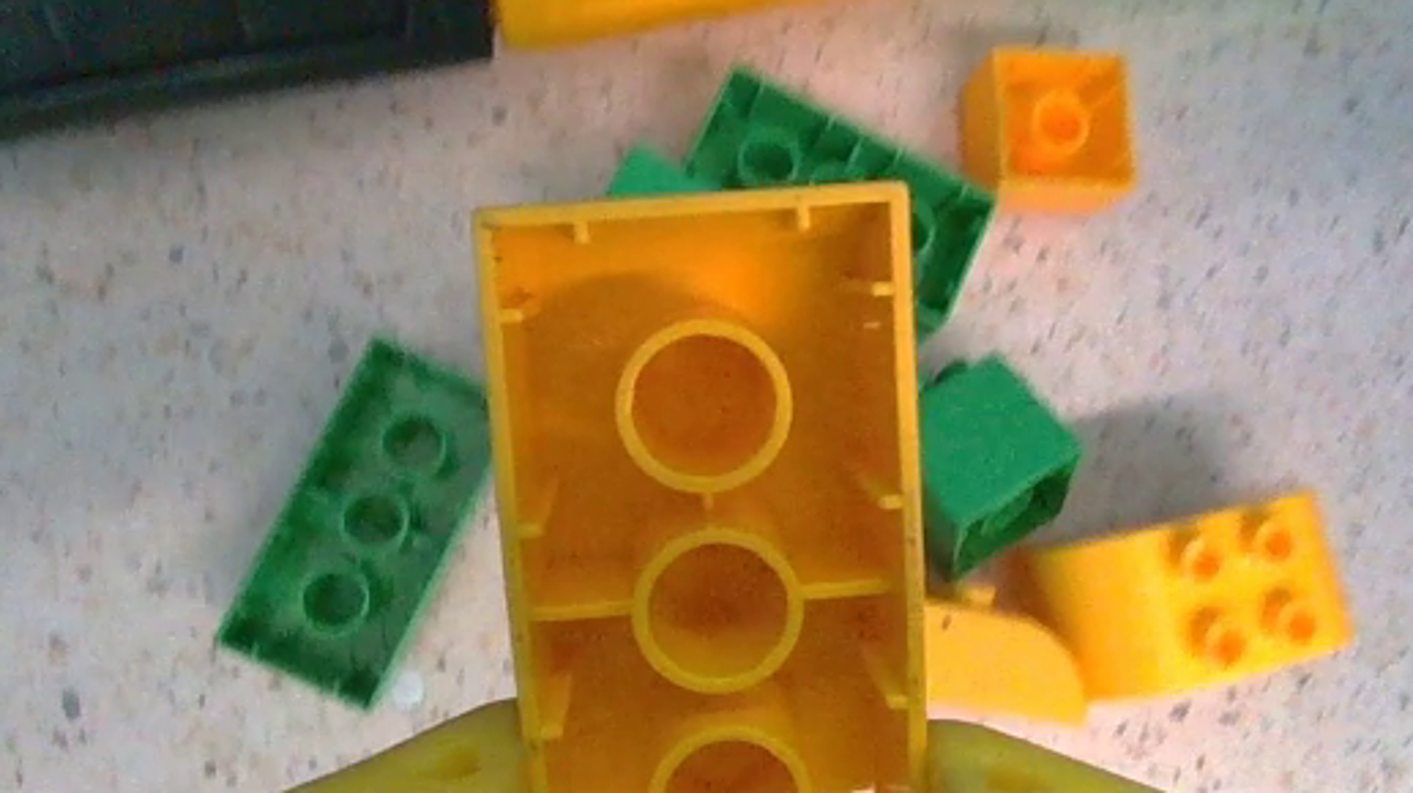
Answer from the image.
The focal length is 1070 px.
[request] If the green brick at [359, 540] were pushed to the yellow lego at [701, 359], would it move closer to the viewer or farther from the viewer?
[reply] closer
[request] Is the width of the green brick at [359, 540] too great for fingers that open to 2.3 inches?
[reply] no
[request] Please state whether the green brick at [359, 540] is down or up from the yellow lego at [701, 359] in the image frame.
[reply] down
